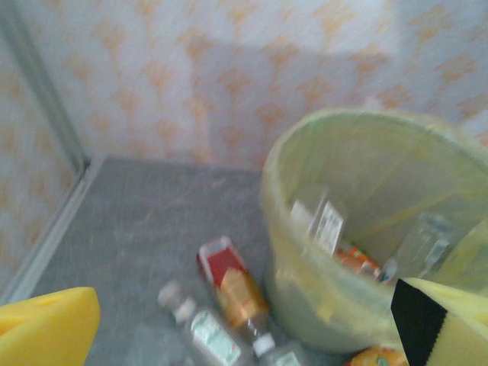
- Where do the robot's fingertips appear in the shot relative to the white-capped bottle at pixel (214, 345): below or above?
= above
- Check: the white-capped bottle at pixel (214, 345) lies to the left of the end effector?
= yes
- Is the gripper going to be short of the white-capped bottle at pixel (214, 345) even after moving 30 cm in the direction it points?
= no
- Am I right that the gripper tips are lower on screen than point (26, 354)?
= no
